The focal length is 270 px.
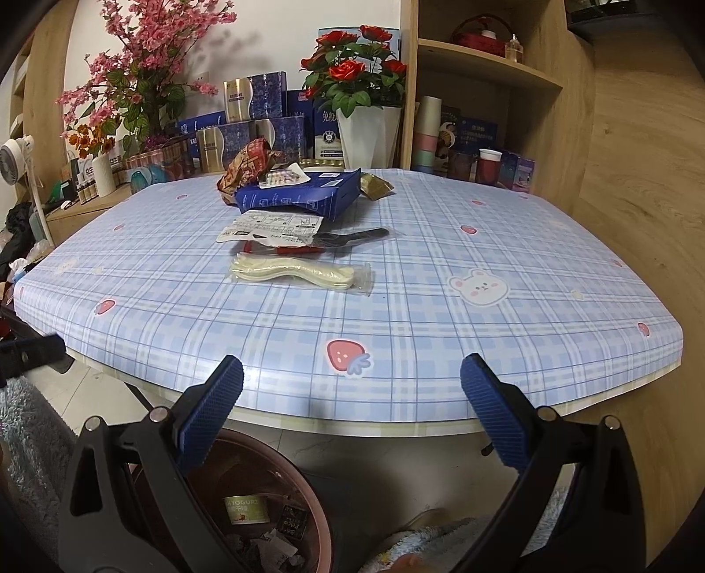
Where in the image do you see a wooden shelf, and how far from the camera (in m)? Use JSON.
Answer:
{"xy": [485, 110], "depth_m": 0.750}

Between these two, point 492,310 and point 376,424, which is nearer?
point 376,424

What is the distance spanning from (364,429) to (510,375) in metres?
0.11

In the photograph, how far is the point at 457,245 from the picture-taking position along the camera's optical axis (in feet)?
1.02

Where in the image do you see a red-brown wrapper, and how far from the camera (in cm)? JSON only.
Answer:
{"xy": [247, 170], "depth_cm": 36.5}

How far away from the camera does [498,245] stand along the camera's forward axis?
12.69 inches

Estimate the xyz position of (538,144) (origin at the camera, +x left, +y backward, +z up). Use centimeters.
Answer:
(-55.5, -59.6, 41.3)

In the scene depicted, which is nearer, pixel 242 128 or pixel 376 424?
pixel 376 424

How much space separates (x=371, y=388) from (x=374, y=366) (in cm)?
1.5

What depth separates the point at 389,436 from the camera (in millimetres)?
154

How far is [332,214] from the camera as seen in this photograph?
313 millimetres

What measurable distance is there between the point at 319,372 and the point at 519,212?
491mm

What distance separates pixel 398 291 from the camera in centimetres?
23.5

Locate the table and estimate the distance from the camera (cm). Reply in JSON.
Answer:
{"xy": [397, 309], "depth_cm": 21.5}

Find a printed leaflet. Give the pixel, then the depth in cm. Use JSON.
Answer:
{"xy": [273, 227], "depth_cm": 28.9}

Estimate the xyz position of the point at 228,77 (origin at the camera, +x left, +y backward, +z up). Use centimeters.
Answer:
(49.8, -77.2, 82.1)

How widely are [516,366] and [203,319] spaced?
0.24 m

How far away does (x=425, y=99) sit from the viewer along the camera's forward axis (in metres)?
0.55

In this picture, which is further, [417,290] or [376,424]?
[417,290]

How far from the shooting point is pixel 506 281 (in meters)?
0.25

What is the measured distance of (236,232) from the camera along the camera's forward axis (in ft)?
0.87

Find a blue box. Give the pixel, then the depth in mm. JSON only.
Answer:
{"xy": [304, 199], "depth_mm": 299}

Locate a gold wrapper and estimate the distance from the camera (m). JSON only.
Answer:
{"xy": [375, 185], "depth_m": 0.438}
